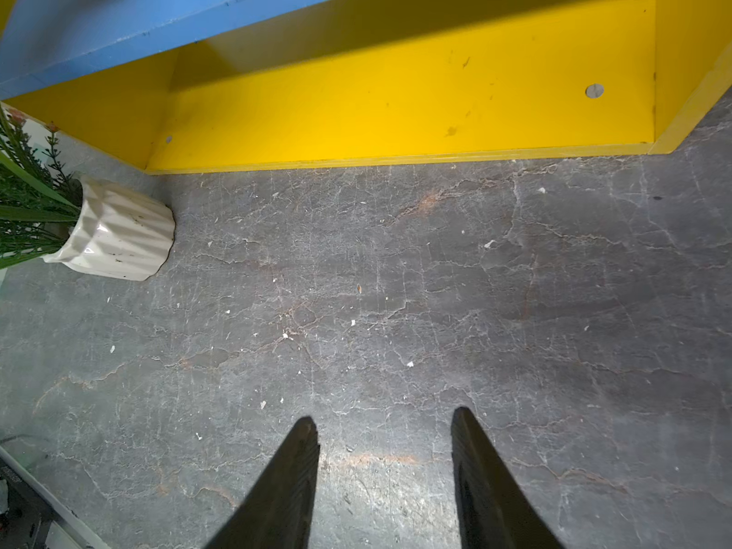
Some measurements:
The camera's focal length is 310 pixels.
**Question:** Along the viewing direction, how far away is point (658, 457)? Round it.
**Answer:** 6 in

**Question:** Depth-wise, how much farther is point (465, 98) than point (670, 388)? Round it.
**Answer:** 3 in

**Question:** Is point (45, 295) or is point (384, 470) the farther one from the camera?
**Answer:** Point (45, 295)

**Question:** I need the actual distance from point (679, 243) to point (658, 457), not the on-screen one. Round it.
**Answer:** 4 in

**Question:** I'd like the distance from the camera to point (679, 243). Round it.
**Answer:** 6 in

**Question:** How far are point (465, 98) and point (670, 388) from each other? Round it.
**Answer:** 8 in

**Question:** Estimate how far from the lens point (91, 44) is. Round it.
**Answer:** 8 in

